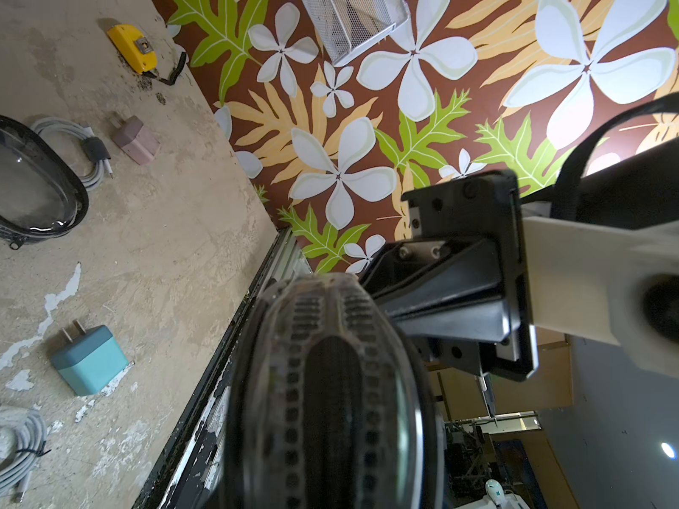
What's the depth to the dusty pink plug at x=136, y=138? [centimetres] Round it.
Approx. 35 centimetres
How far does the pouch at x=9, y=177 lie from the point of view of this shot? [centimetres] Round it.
Approx. 24 centimetres
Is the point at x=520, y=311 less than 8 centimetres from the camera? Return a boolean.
False
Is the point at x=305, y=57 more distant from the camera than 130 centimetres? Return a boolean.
False
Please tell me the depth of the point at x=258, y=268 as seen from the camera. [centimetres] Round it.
Approx. 59 centimetres
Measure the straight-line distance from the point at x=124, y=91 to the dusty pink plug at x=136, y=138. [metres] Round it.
Approx. 0.10 metres
